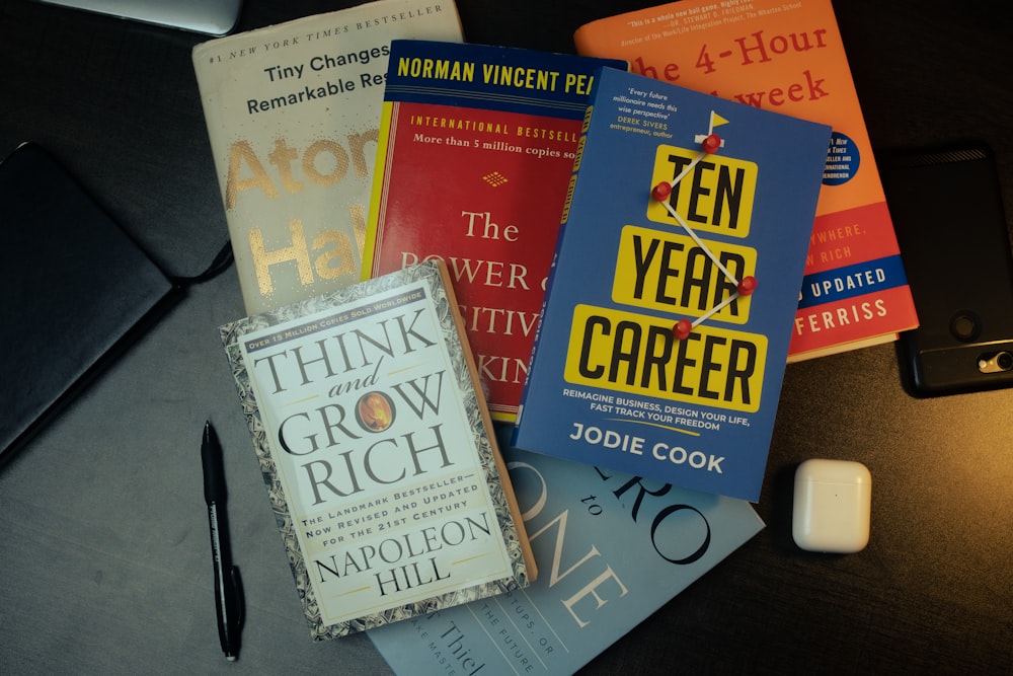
Measured across, the black ballpoint pen comes to 0.4 inches.
The length of the black ballpoint pen is about 5.5 inches.
The real width of the red book at [478, 186] is roughly 4.4 inches.
End to end, the book cover at [675, 287] spans about 8.4 inches.
